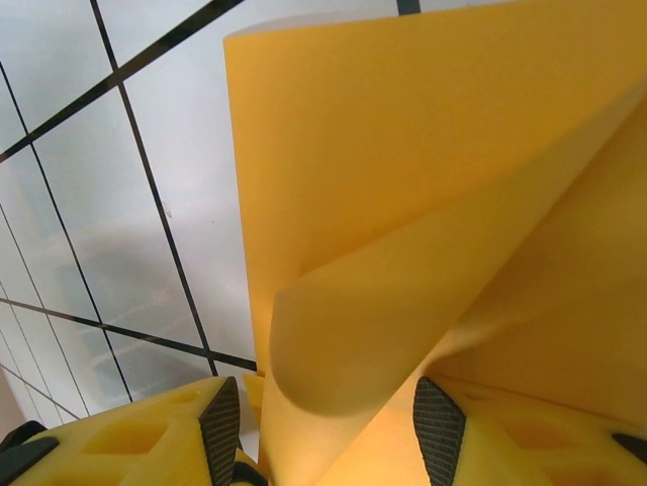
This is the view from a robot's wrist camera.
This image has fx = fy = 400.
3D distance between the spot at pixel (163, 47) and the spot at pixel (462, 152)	8.7 cm
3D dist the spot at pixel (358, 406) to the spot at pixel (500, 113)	6.7 cm
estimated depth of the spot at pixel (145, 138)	12.9 cm
